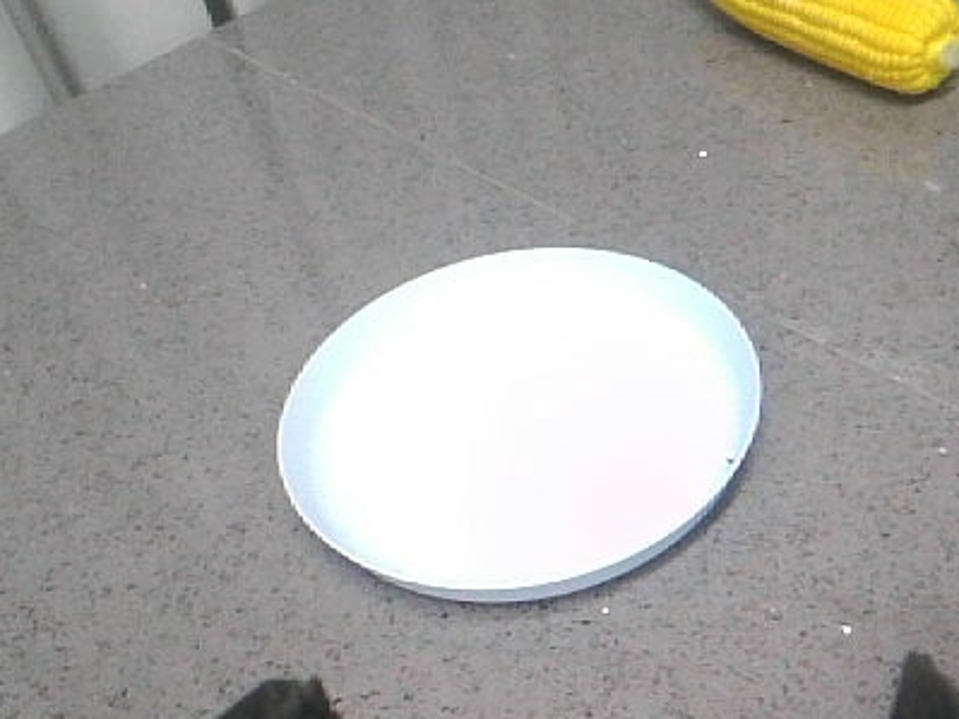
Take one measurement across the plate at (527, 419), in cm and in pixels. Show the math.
Physical span: about 18.2 cm
Edges: (280, 460), (761, 391)
Span in pixels = sqrt((761 - 280)^2 + (460 - 391)^2) = 486 px
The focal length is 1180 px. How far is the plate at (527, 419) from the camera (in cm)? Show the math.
Distance = focal length * physical span / span in pixels = 1180 * 18.2 / 486 = 44.2 cm
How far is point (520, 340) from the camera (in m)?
0.493
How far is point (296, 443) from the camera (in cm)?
45.0
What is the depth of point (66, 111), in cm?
68.8
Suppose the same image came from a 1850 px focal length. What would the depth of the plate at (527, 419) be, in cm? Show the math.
Distance = focal length * physical span / span in pixels = 1850 * 18.2 / 486 = 69.3 cm
